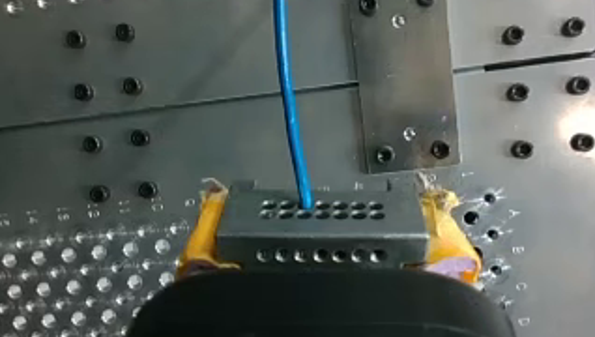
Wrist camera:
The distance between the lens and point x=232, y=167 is 33.0 centimeters.
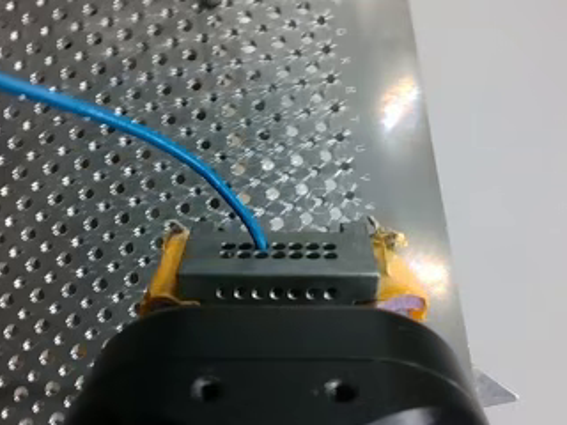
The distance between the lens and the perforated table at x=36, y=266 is 35.5 centimeters.
